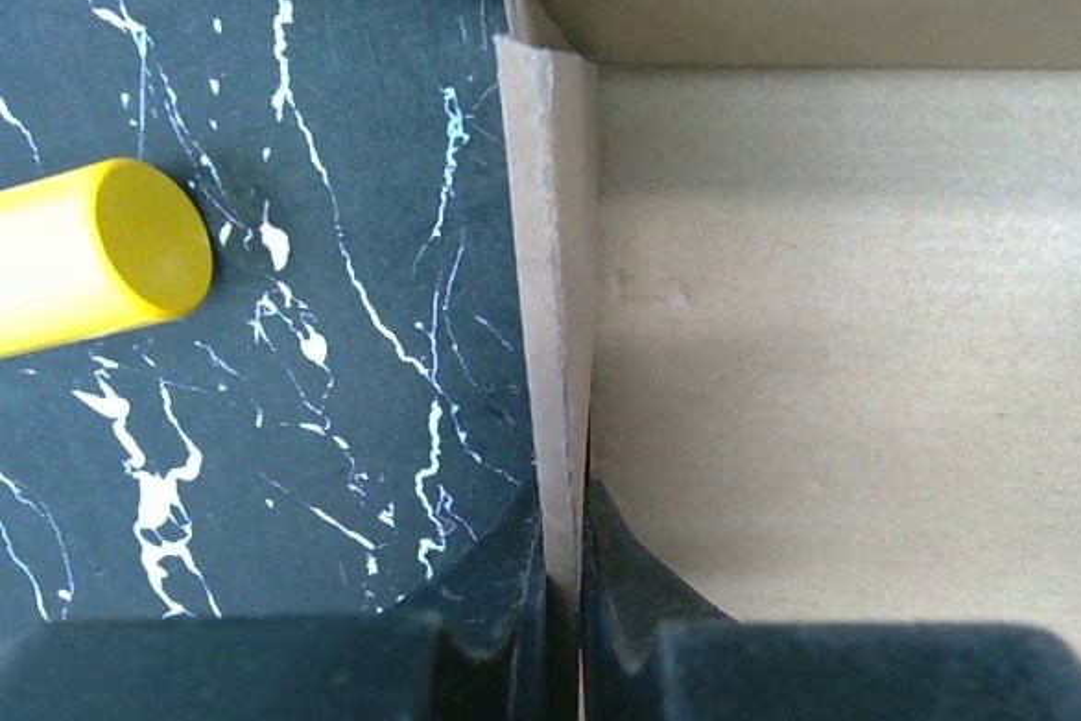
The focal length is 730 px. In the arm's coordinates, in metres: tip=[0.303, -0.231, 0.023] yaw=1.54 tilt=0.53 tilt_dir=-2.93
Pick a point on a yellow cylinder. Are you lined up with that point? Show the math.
Yellow cylinder: at (104, 242)
Where the gripper would land: (571, 483)
Gap right in the image: about -0.076 m
Gap up in the image: about 0.054 m
Image right, in the arm's axes = (cos(yaw), sin(yaw)) = (cos(1.54), sin(1.54)) = (0.031, 1.000)
Image up, in the arm's axes = (-sin(yaw), cos(yaw)) = (-1.000, 0.031)
Move = gap right * image right + gap up * image up = -0.076 * (0.031, 1.000) + 0.054 * (-1.000, 0.031) = (-0.056, -0.074) m
Goal = tip + move = (0.303, -0.231) + (-0.056, -0.074) = (0.247, -0.305) m
Distance to move = sqrt((-0.056)^2 + (-0.074)^2) = 0.093 m
Lined up (within 0.02 m)? 0.093 >= 0.02, so no
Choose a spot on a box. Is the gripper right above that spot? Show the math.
Box: at (845, 205)
Where the gripper would land: (571, 483)
Gap right in the image: about 0.048 m
Gap up in the image: about 0.059 m
Image right, in the arm's axes = (cos(yaw), sin(yaw)) = (cos(1.54), sin(1.54)) = (0.031, 1.000)
Image up, in the arm's axes = (-sin(yaw), cos(yaw)) = (-1.000, 0.031)
Move = gap right * image right + gap up * image up = 0.048 * (0.031, 1.000) + 0.059 * (-1.000, 0.031) = (-0.058, 0.050) m
Goal = tip + move = (0.303, -0.231) + (-0.058, 0.050) = (0.245, -0.181) m
Distance to move = sqrt((-0.058)^2 + 0.050^2) = 0.077 m
Lined up (within 0.02 m)? 0.077 >= 0.02, so no
